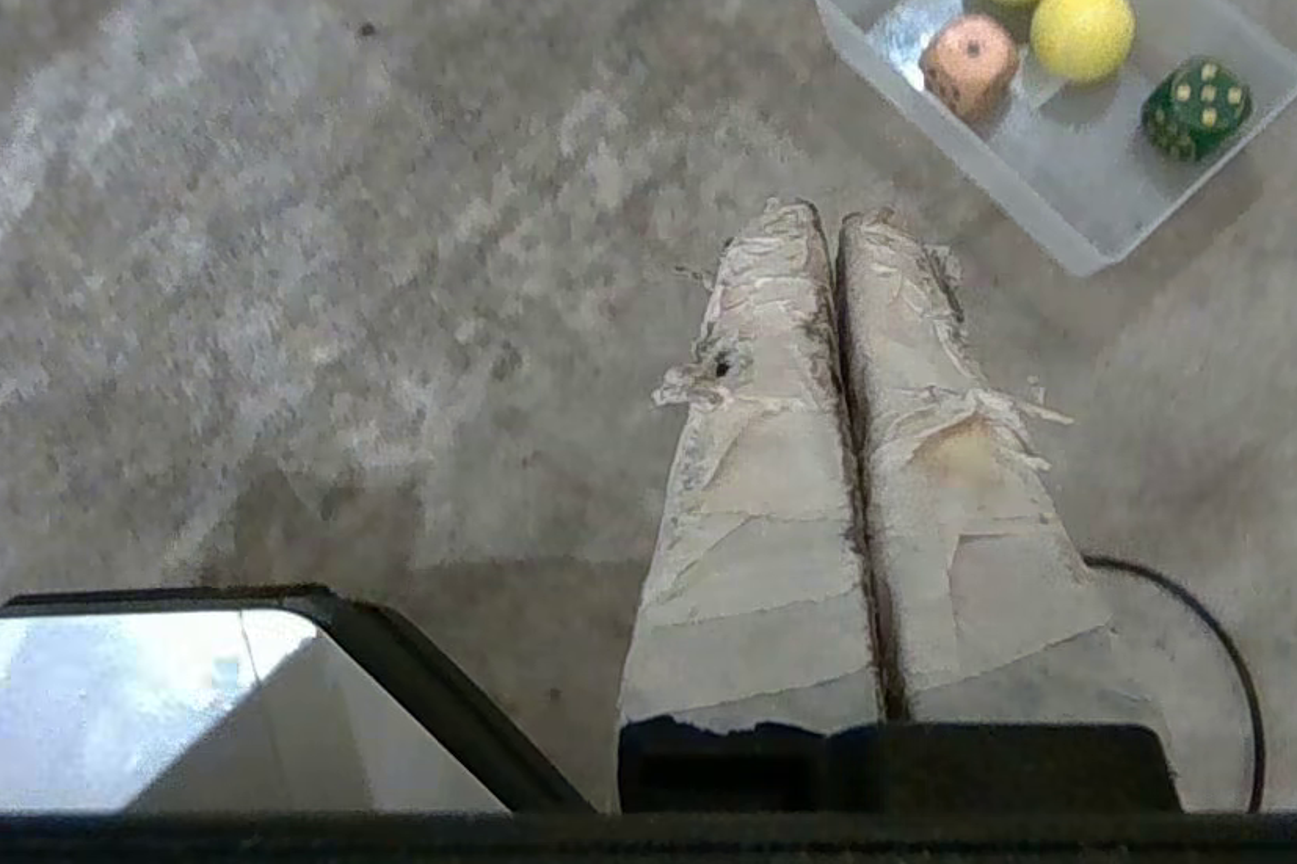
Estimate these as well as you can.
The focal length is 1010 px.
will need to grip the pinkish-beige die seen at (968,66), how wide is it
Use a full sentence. The estimated width of the pinkish-beige die seen at (968,66) is 6 cm.
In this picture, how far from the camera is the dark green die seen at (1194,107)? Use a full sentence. Seen from the camera, the dark green die seen at (1194,107) lies at a depth of 63 cm.
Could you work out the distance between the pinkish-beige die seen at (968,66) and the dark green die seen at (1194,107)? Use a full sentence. Measured in 3D, the distance from the pinkish-beige die seen at (968,66) to the dark green die seen at (1194,107) is 14 cm.
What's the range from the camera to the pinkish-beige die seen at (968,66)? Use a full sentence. In camera coordinates, the pinkish-beige die seen at (968,66) has a depth of 66 cm.
